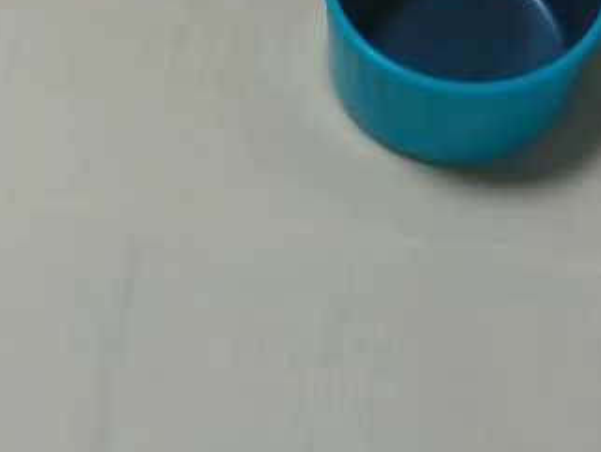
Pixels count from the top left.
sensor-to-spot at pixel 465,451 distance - 41.8 cm.
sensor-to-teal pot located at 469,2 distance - 49.4 cm.
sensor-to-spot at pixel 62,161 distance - 46.7 cm.
